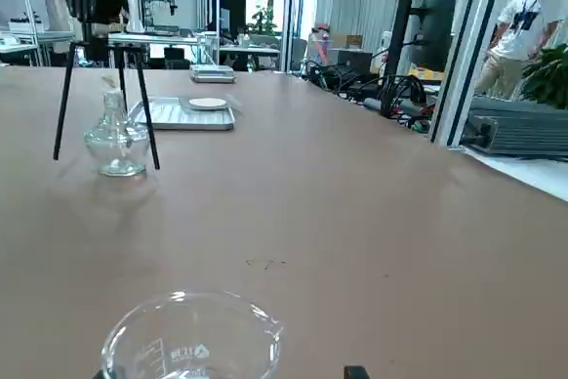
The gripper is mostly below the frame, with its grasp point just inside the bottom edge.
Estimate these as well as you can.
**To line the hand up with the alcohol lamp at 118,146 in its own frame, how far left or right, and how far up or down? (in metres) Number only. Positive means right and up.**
(-0.155, 0.126)

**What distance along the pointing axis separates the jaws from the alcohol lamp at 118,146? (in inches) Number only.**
11.9

